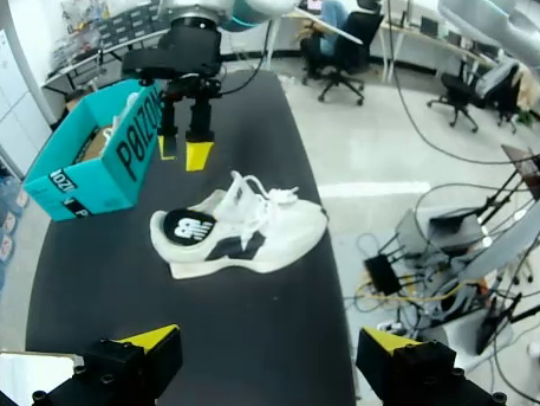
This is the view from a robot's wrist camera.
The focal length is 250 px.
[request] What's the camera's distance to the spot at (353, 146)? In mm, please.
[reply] ~1782 mm
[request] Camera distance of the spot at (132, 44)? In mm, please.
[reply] ~2417 mm
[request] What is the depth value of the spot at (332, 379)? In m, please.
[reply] ~0.297 m
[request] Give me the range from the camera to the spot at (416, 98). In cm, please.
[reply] ~240.3 cm
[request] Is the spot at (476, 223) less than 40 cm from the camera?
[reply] Nope
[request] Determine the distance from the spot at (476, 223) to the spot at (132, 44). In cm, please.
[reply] ~385.3 cm
